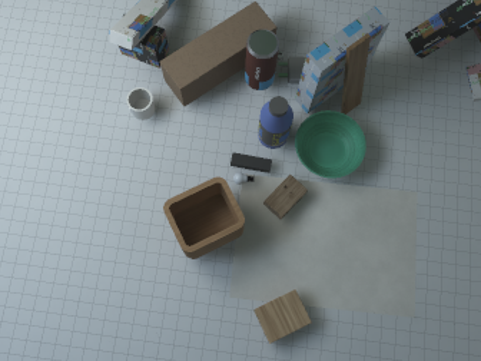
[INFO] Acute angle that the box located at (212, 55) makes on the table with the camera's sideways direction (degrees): 36
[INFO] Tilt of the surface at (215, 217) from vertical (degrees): 90
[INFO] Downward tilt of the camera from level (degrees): 75
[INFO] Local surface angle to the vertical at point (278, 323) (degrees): 90
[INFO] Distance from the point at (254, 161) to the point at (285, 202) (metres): 0.091
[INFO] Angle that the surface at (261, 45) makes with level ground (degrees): 0
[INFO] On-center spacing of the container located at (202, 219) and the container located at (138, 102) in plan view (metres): 0.239
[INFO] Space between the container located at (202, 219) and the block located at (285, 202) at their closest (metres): 0.048
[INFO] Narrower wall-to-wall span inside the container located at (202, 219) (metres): 0.073
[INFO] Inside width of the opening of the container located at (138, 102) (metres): 0.038
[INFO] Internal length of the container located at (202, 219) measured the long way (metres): 0.091
